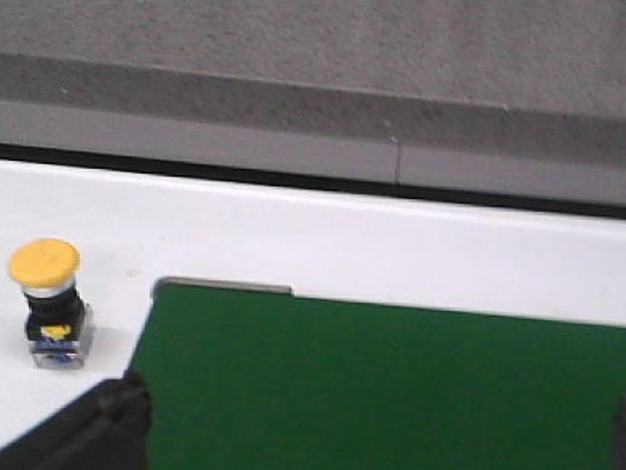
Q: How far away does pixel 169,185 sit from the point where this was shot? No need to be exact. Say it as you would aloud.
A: six hundred forty-five millimetres
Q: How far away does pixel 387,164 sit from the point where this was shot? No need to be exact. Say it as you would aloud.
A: six hundred twenty-six millimetres
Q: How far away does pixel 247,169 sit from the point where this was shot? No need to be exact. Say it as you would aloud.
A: six hundred fifty millimetres
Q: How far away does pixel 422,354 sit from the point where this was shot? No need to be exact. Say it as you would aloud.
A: four hundred twenty-one millimetres
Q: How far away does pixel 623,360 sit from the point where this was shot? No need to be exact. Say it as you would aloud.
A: four hundred seventeen millimetres
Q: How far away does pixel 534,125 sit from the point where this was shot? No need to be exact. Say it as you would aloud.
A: five hundred seventy-eight millimetres
